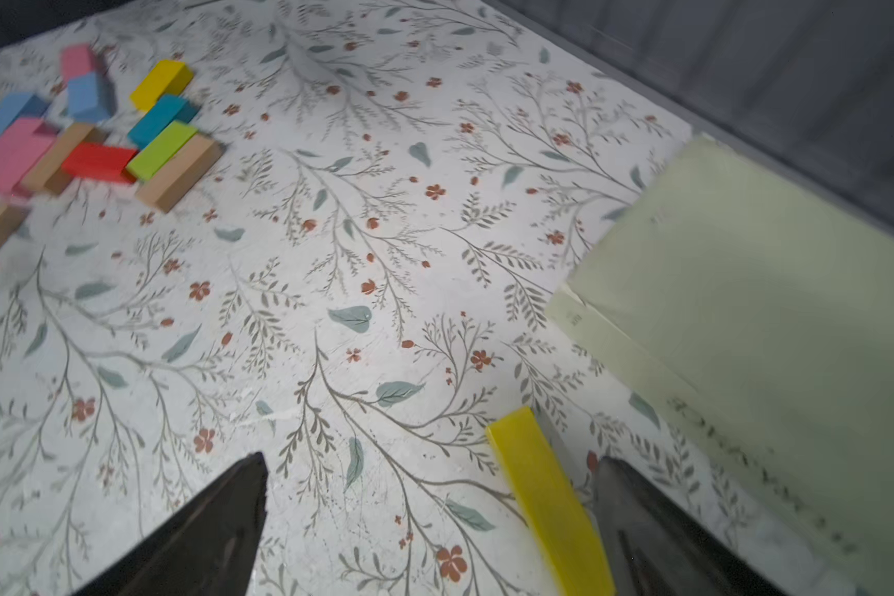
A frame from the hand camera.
Distance check: which is closer to the gripper's fingertips, the yellow block seen at (x=555, y=515) or the red block seen at (x=96, y=161)? yellow block
Which object is more distant from the gripper's fingertips, the pale green box seen at (x=755, y=310) or the green block seen at (x=148, y=161)? green block
